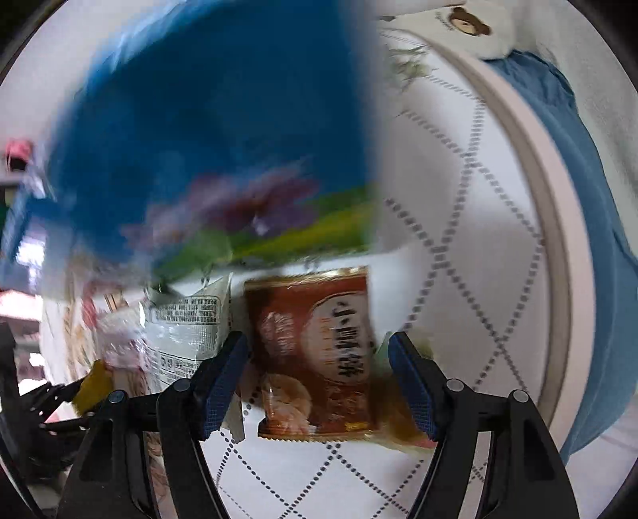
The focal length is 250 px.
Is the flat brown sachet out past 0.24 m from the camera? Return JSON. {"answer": false}
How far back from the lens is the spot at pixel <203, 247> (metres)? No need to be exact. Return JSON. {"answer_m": 0.08}
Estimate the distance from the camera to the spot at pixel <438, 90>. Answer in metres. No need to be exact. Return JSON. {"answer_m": 0.12}
